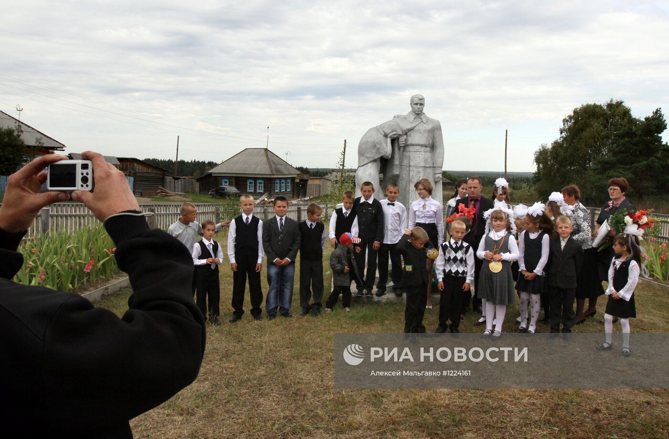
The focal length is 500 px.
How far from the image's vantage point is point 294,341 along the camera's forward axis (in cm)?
554

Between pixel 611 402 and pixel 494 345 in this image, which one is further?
pixel 494 345

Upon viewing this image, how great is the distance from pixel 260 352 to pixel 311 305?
1.61 meters

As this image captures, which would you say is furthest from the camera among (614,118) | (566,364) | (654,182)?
(614,118)

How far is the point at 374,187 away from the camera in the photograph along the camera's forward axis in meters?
7.95

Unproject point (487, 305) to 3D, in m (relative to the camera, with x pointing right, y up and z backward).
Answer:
(1.77, -0.99, -5.80)

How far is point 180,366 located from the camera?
3.29 feet

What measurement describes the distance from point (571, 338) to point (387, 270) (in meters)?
2.67

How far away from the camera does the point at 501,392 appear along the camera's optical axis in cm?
427

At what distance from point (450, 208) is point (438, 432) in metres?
4.58

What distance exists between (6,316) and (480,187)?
644 cm

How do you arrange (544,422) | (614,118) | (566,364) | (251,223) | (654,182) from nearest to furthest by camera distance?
(544,422), (566,364), (251,223), (654,182), (614,118)

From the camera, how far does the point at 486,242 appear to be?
5922mm

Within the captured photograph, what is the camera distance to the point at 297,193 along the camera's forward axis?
44781mm

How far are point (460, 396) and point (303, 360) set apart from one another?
1581mm

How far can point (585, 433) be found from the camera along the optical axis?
11.8 ft

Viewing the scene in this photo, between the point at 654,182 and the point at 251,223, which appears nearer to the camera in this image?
the point at 251,223

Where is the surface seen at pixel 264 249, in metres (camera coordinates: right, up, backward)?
(-0.92, -0.39, -6.61)

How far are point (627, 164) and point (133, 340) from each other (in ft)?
108

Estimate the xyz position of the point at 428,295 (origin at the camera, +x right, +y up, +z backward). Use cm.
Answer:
(131, -106, -705)

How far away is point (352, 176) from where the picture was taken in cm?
2077

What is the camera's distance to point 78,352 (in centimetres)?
87
